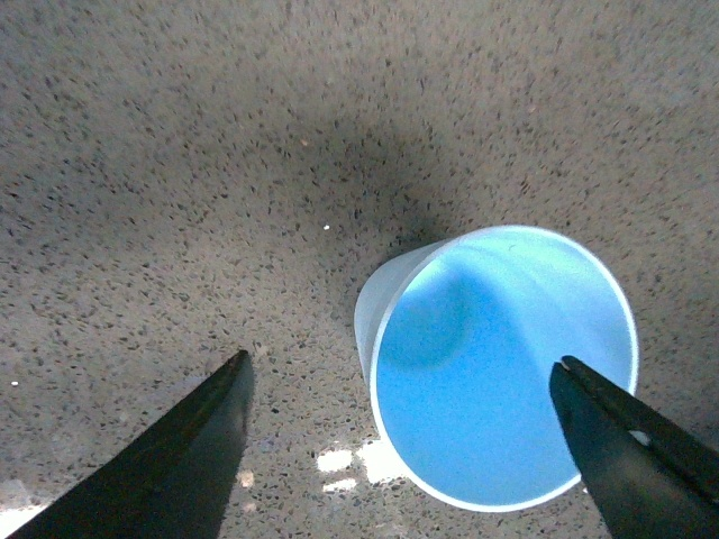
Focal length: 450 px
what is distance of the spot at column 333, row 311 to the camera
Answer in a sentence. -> I'd estimate 7.5 inches.
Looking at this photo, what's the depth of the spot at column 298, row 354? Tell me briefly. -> About 7.4 inches from the camera.
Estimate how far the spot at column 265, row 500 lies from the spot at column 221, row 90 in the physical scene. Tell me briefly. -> Roughly 6.7 inches.
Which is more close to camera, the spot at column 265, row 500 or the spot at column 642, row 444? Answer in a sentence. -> The spot at column 642, row 444 is closer to the camera.
